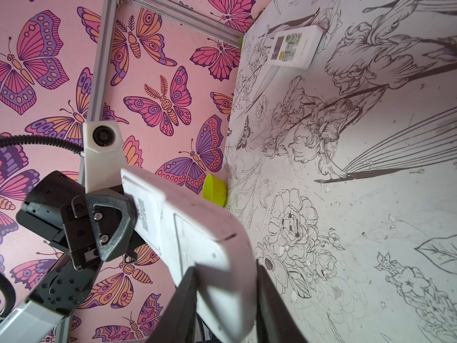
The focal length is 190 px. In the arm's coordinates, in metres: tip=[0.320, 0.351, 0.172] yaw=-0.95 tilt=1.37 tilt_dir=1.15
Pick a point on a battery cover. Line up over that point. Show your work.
Battery cover: at (205, 225)
Where the gripper would land: (420, 280)
Gap right in the picture ≈ 0.020 m, ignoring height (the point only appears left of the landing spot because of the viewpoint)
Gap up in the picture ≈ 0.018 m
Picture right, in the arm's axes = (cos(yaw), sin(yaw)) = (cos(-0.95), sin(-0.95)) = (0.582, -0.813)
Picture up, in the arm's axes = (-sin(yaw), cos(yaw)) = (0.813, 0.582)
Move = gap right * picture right + gap up * picture up = 0.020 * (0.582, -0.813) + 0.018 * (0.813, 0.582) = (0.026, -0.006) m
Goal = tip + move = (0.320, 0.351) + (0.026, -0.006) = (0.346, 0.345) m
Length of the move = sqrt(0.026^2 + (-0.006)^2) = 0.027 m
Lined up already (within 0.02 m)? 0.027 >= 0.02, so no
